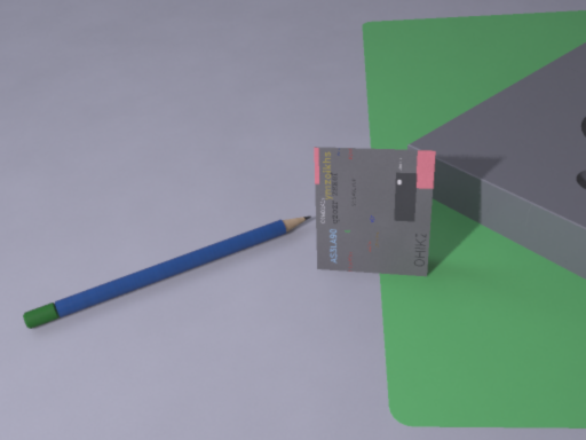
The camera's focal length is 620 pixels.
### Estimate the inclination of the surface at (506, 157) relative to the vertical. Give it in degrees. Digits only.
90

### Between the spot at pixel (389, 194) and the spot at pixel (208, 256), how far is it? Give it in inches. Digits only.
3.4

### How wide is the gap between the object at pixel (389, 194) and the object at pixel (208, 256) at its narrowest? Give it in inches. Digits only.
0.8

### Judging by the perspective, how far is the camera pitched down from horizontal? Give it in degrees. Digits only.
38

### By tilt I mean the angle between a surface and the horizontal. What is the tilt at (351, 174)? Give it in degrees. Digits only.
79

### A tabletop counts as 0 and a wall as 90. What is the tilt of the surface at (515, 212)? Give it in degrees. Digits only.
90

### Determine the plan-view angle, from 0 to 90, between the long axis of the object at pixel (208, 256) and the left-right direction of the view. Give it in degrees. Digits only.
26

